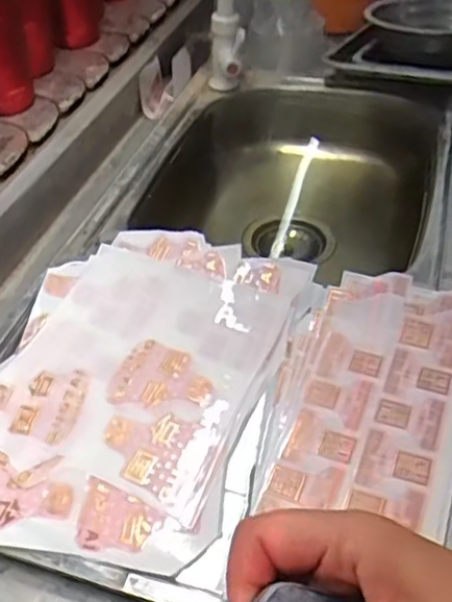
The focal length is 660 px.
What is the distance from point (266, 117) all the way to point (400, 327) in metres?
0.528

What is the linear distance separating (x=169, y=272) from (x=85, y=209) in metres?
0.246

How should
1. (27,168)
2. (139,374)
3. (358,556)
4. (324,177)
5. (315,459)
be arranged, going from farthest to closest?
(324,177)
(27,168)
(139,374)
(315,459)
(358,556)

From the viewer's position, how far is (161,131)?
828 millimetres

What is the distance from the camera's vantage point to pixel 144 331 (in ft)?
1.790

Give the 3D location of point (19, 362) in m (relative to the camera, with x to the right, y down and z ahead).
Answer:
(-0.165, 0.050, 0.514)

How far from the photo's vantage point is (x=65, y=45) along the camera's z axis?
3.108 feet

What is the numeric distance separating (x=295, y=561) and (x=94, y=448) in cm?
23.0

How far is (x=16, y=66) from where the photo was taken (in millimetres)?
828

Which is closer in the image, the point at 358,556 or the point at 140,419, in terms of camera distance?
the point at 358,556

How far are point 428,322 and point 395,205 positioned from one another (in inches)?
14.04

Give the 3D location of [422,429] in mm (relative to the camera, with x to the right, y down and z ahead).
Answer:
(133, 89, 468)

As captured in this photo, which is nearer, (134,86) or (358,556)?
(358,556)

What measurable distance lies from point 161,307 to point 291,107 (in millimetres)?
507

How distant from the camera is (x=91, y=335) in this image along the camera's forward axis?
0.540 metres

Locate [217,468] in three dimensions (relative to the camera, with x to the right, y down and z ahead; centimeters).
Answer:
(-0.7, 11.4, 44.8)

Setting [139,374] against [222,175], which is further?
[222,175]

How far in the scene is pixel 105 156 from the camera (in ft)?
2.767

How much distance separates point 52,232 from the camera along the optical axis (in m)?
0.732

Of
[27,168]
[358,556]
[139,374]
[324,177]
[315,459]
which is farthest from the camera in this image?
[324,177]

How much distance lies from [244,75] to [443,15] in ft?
1.055

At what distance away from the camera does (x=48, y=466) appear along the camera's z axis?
0.439 m

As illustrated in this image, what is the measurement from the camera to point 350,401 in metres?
0.487
